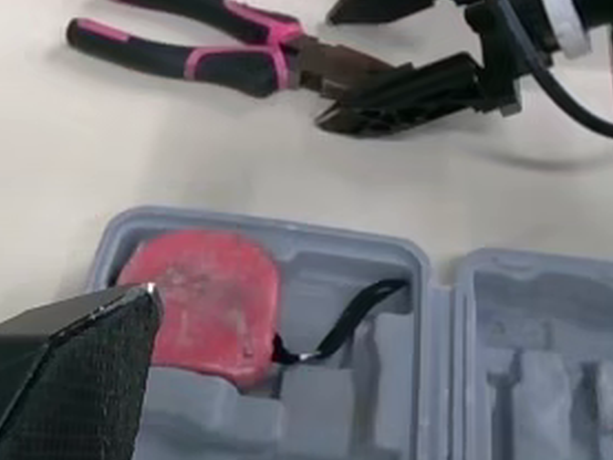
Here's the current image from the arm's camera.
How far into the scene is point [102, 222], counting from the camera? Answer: 353 millimetres
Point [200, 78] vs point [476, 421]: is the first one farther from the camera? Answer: Yes
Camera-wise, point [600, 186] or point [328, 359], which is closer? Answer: Point [328, 359]
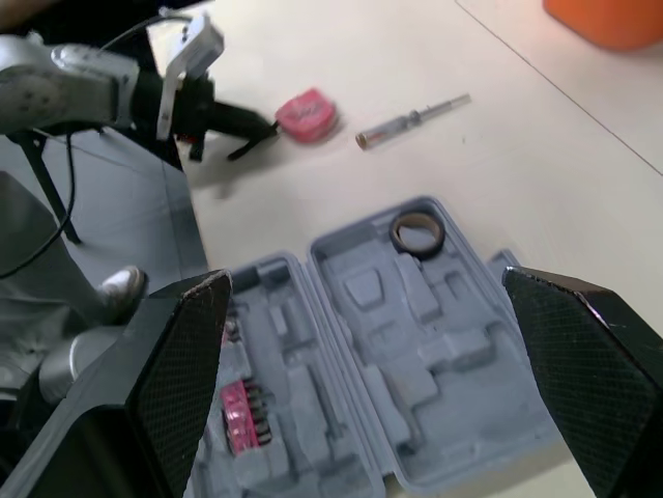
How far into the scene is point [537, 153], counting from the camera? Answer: 383 millimetres
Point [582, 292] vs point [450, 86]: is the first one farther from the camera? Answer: No
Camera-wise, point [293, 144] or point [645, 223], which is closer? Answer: Point [645, 223]
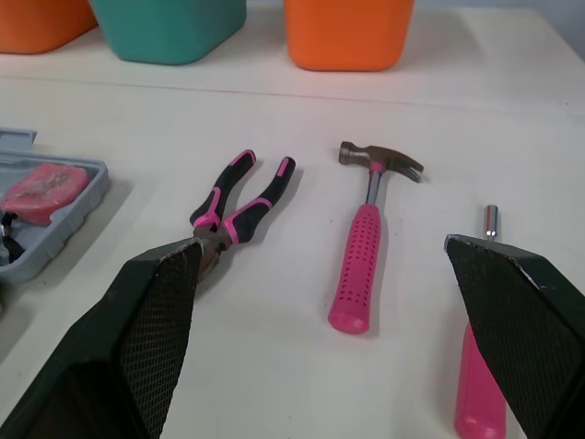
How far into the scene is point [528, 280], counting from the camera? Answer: 69 millimetres
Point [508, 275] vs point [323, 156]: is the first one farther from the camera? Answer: No
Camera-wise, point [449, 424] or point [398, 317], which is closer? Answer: Point [449, 424]
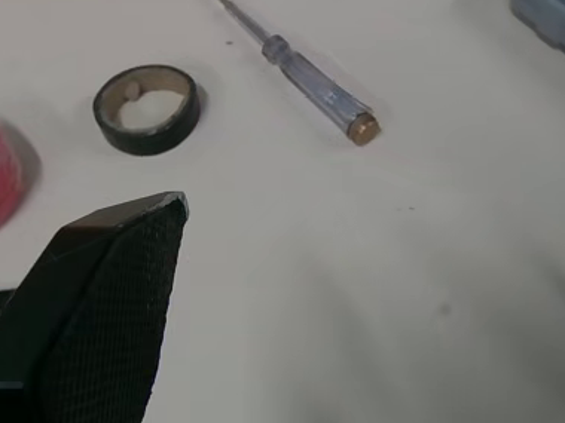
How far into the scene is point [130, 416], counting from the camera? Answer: 80 millimetres
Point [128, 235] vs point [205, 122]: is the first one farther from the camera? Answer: No
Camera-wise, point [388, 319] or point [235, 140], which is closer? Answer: Point [388, 319]
